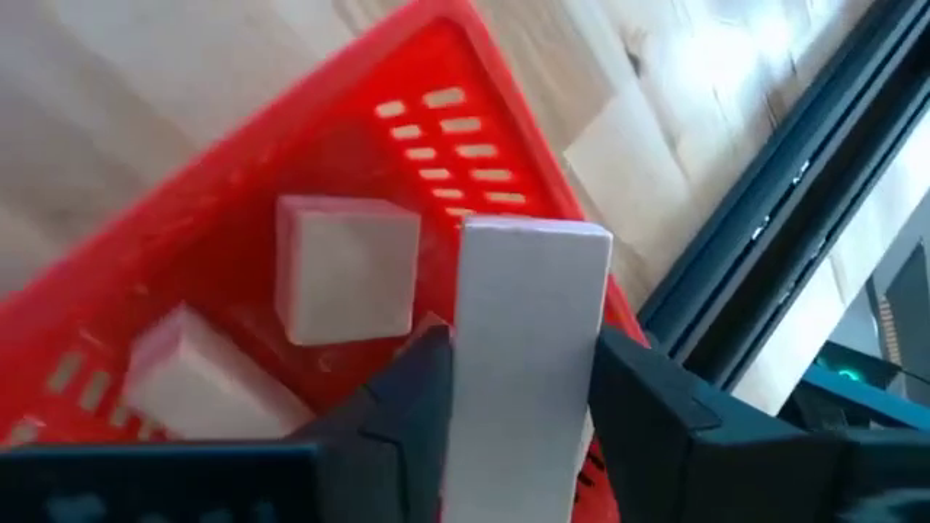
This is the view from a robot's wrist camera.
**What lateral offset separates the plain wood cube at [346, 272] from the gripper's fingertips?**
1.7 inches to the left

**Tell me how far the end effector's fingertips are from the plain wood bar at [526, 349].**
0.7 inches

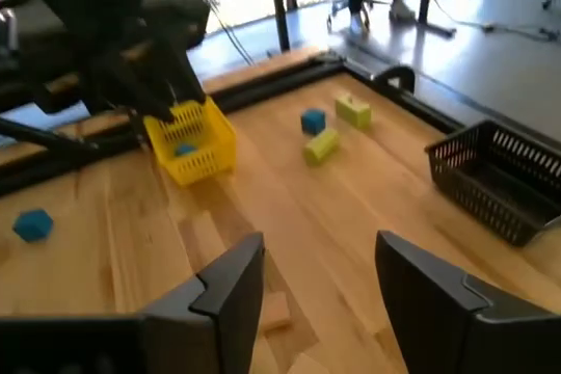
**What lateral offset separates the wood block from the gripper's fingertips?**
1.1 inches to the left

